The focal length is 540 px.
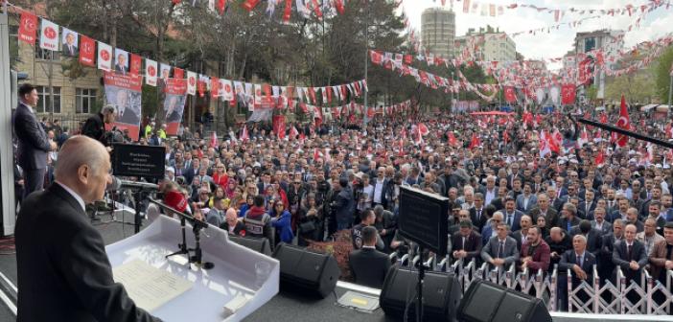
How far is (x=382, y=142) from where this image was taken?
28.2m

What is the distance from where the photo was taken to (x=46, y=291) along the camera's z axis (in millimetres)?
2264

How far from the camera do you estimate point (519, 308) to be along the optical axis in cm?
347

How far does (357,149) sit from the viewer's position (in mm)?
21969

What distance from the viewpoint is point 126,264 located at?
364cm

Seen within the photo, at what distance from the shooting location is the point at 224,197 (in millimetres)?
11430

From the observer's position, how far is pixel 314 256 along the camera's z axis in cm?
431

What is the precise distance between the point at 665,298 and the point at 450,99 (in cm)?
6534

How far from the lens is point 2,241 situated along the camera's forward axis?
567 cm

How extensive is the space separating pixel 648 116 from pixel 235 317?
251 ft

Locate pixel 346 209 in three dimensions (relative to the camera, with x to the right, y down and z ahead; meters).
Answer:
(0.22, 1.08, 11.95)

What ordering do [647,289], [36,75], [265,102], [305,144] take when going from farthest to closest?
[36,75] → [265,102] → [305,144] → [647,289]

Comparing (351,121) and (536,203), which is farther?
(351,121)

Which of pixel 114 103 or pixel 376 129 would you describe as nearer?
pixel 114 103

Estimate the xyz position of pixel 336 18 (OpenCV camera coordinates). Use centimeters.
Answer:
(-4, -1167, 4406)

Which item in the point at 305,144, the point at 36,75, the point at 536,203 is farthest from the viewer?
the point at 36,75

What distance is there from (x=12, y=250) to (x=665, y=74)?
3035 inches

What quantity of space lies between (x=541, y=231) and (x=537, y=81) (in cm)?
4132

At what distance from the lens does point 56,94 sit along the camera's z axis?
133ft

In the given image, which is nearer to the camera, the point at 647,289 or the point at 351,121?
the point at 647,289

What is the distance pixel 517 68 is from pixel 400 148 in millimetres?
25915

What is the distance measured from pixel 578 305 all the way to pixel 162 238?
20.2ft

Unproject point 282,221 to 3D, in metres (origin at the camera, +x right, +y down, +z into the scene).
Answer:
(-0.98, 1.10, 9.72)
